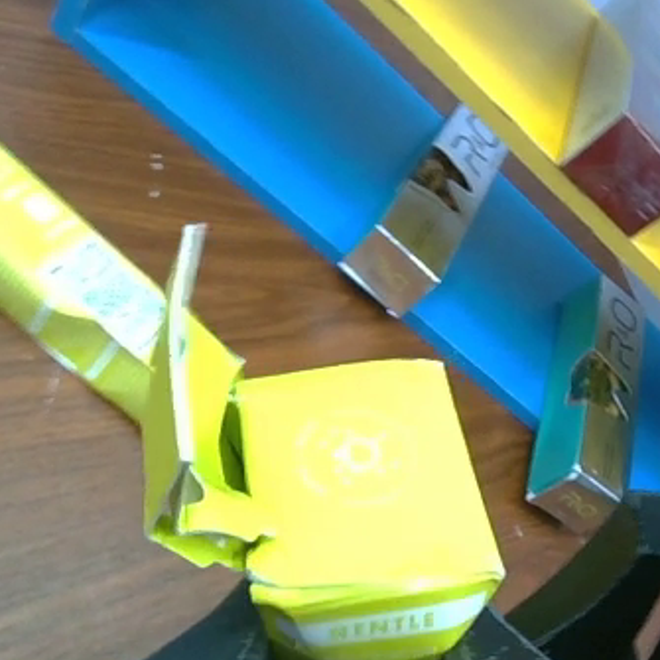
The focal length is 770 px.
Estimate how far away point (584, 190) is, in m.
0.382
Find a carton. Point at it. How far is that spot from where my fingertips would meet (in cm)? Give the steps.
Where the fingertips would meet: at (371, 574), depth ≈ 14.8 cm
Carton: at (404, 255), depth ≈ 42.6 cm
Ahead = object depth - fingertip depth = 42.6 - 14.8 = 27.8 cm
Right of the fingertips ≈ 0.3 cm
Down from the fingertips ≈ -13.1 cm
Distance = sqrt(ahead^2 + right^2 + down^2) = sqrt(27.8^2 + 0.3^2 + (-13.1)^2) = 30.7 cm
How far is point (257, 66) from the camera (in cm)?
47.0
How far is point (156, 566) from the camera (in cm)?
32.1
